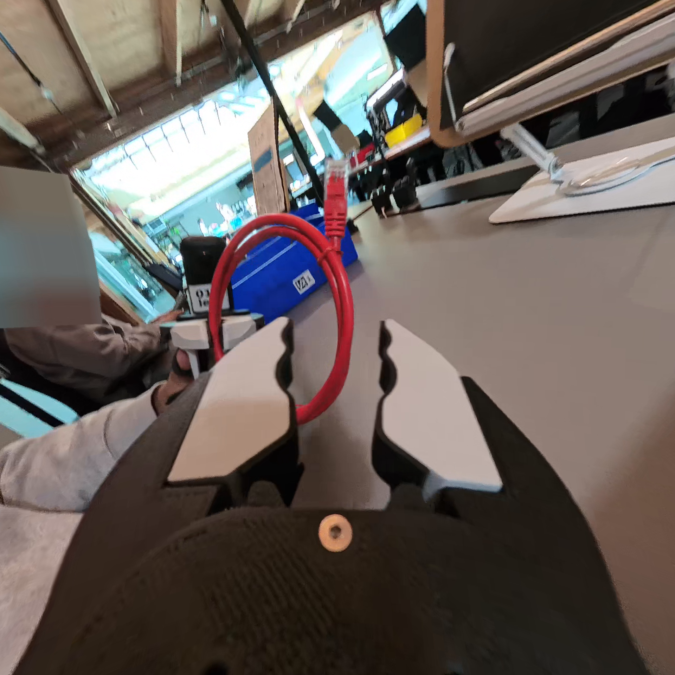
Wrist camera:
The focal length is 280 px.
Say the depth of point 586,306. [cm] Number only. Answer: 23.0
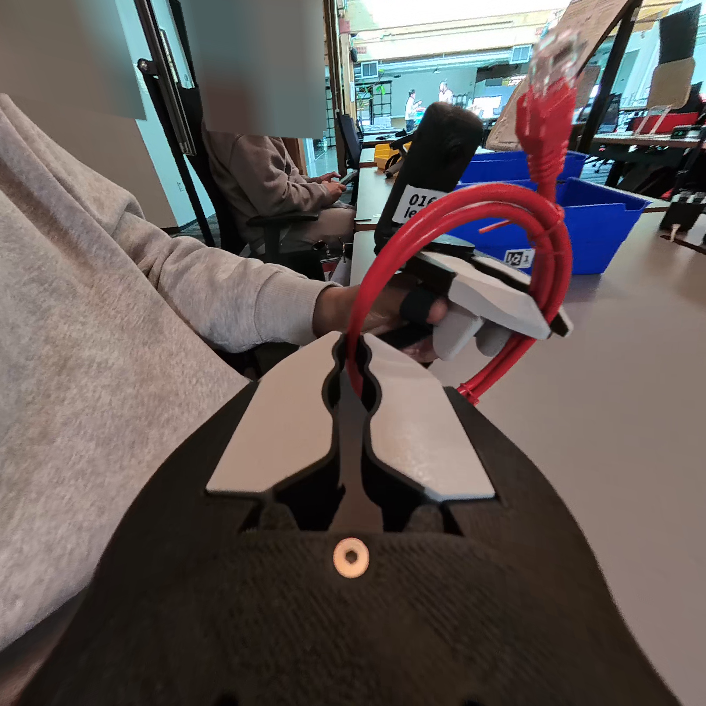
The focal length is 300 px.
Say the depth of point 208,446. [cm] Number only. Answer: 7.4
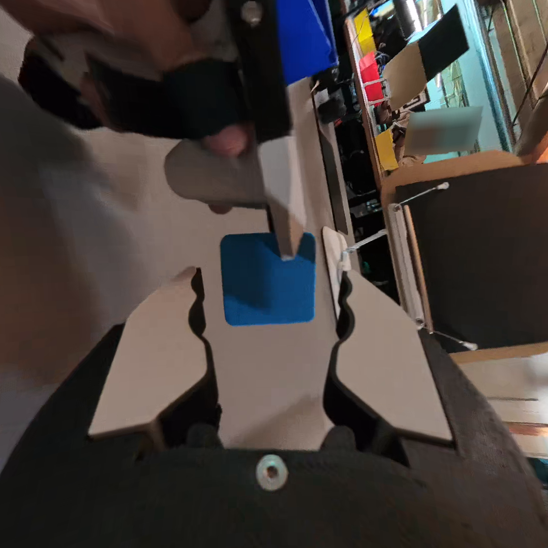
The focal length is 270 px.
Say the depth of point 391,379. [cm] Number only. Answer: 7.3
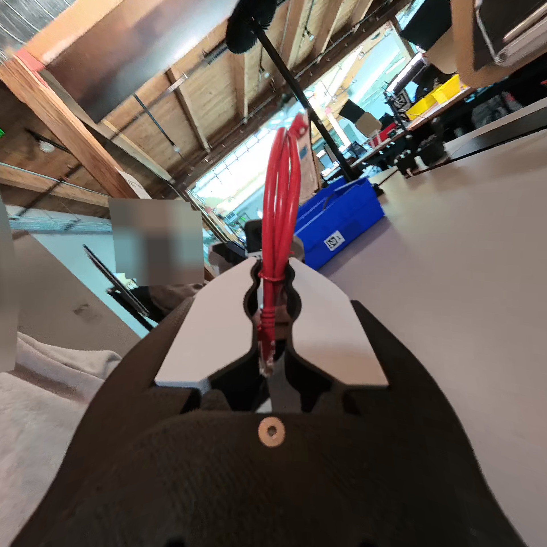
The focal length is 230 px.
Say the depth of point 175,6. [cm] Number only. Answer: 183.6
